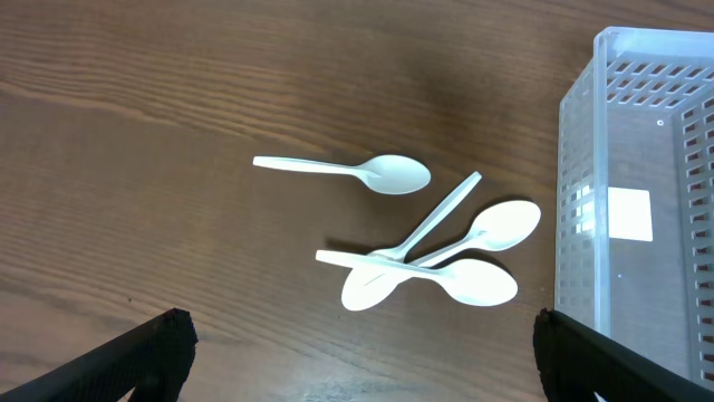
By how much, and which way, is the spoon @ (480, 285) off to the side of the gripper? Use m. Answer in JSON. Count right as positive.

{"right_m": 0.102}

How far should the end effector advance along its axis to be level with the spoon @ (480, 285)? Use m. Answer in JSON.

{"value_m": 0.172}

